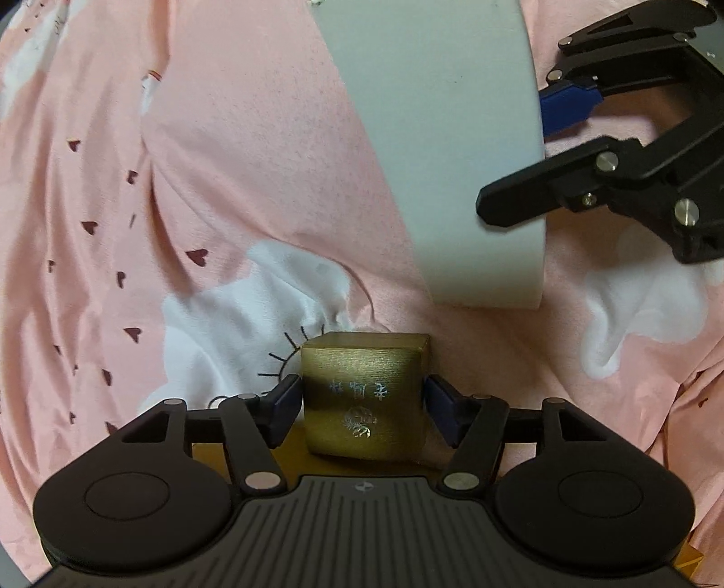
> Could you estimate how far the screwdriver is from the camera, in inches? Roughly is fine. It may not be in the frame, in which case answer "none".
none
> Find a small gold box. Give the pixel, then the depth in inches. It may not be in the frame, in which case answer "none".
(365, 398), 5 in
